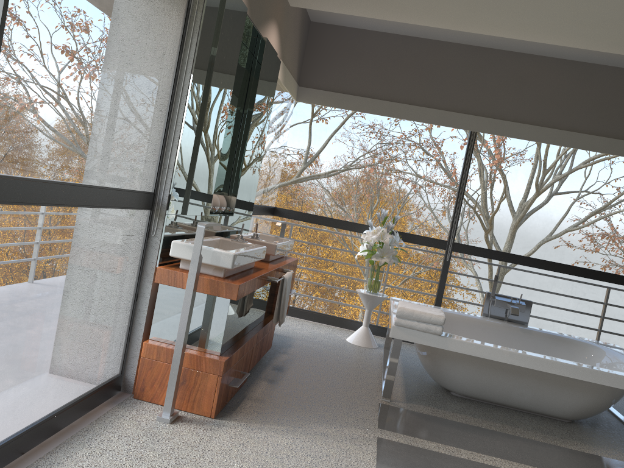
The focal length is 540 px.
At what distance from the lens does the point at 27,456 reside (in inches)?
83.1

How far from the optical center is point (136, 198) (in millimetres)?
2645

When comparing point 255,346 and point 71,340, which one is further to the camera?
point 71,340

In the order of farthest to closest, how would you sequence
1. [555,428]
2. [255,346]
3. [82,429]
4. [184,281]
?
[555,428] → [255,346] → [184,281] → [82,429]

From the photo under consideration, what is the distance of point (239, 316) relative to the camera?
3102 mm

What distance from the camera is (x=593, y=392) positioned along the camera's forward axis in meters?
3.62

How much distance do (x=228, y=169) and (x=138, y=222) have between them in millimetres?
1646

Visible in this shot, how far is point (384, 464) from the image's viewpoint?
2640 millimetres

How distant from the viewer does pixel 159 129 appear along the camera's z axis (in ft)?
18.0

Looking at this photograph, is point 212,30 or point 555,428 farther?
point 555,428

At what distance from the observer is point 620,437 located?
12.3ft

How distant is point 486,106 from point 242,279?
11.3 ft

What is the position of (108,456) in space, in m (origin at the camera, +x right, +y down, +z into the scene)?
(-0.84, 0.94, 2.23)

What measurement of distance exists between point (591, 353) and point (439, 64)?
2.96 m

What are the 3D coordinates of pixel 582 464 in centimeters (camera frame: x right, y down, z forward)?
(157, 137, 313)

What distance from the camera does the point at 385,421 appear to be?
10.5ft

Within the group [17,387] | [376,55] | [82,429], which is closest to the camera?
[82,429]

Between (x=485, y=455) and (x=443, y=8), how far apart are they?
3048mm

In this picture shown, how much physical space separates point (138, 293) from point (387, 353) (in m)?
2.59

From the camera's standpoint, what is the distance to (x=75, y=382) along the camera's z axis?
469cm

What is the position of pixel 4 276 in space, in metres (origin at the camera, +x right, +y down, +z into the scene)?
(-17.44, 2.71, 30.66)

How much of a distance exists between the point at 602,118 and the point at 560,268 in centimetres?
147

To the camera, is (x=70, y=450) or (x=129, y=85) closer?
(x=70, y=450)
